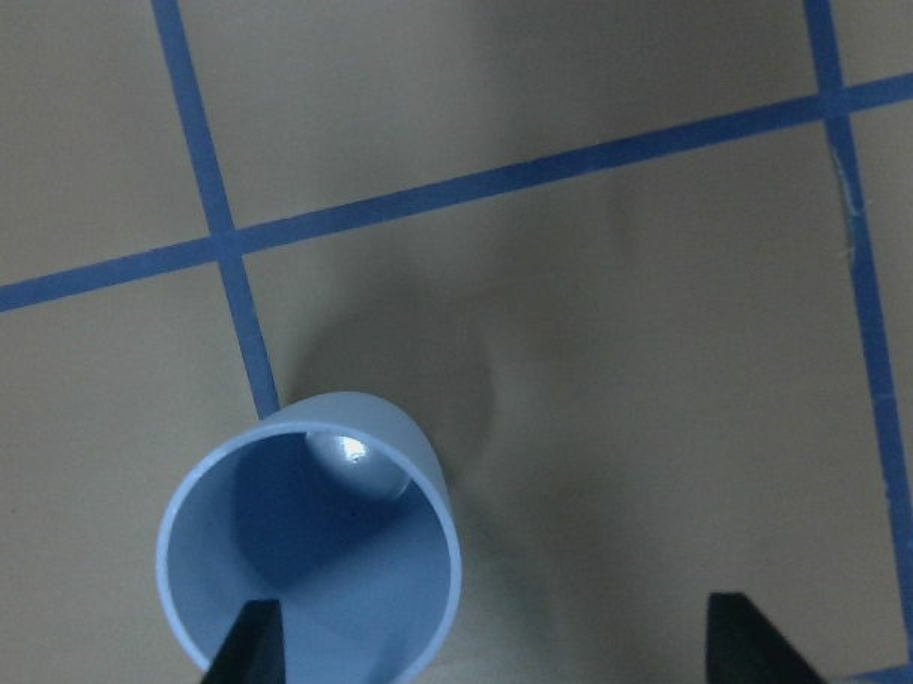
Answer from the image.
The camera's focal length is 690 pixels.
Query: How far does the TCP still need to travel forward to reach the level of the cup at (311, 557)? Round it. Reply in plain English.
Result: About 8 centimeters.
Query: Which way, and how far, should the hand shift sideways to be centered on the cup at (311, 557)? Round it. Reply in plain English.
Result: Best guess: 6 centimeters left.
